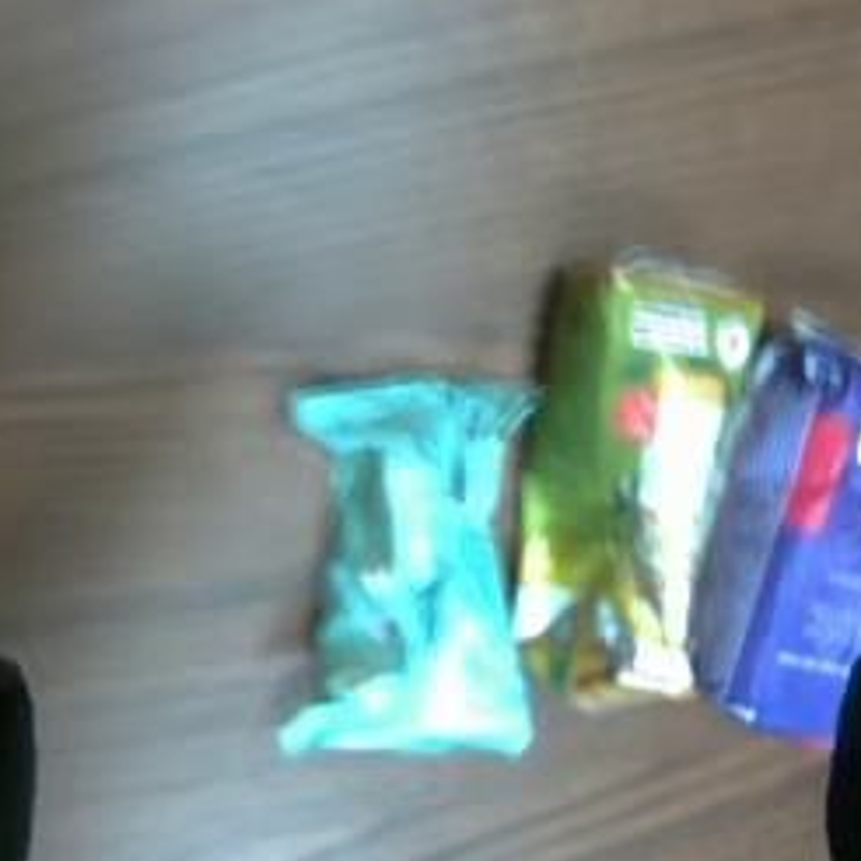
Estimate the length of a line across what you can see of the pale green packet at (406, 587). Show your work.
Physical span ≈ 11.5 cm
Edge pixels: (405, 751), (409, 380)
Span in pixels = √((409 - 405)² + (751 - 380)²) = 371 px
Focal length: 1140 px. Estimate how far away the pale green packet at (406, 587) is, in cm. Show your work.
Depth = focal length × physical span / span in pixels = 1140 × 11.5 / 371 = 35.3 cm
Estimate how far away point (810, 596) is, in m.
0.353
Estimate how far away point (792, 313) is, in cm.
40.4
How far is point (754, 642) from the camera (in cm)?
35.5
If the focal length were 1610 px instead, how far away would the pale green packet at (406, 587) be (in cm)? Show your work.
Depth = focal length × physical span / span in pixels = 1610 × 11.5 / 371 = 49.9 cm
